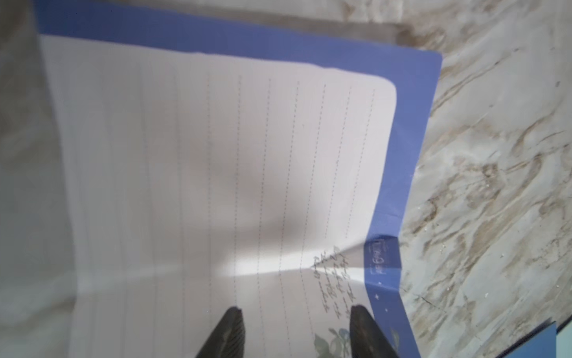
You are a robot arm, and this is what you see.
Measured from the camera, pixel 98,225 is 0.089m away.
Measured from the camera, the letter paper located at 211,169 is 0.093m away.
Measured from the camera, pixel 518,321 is 0.183m away.
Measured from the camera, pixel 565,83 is 0.131m away.
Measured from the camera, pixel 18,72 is 0.072m away.
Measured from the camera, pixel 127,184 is 0.087m away.
